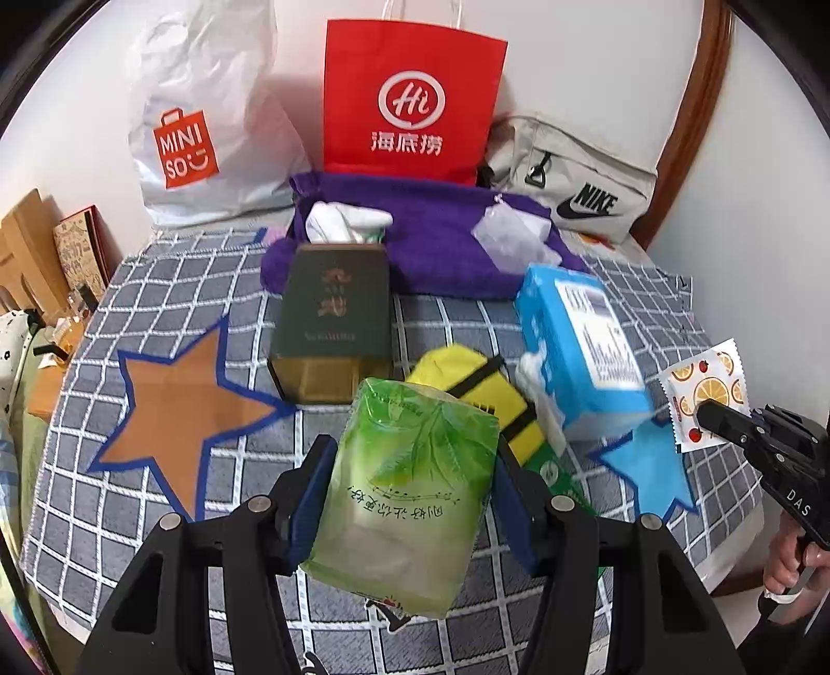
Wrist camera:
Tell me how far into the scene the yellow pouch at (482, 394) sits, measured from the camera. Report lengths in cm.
23.0 centimetres
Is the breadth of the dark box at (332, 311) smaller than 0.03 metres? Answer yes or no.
no
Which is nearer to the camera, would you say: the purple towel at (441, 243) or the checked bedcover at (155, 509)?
the checked bedcover
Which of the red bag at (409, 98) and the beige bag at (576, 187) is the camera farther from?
the beige bag
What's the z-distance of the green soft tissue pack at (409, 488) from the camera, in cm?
9.5 centimetres
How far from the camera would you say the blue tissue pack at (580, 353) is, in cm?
22.0 centimetres
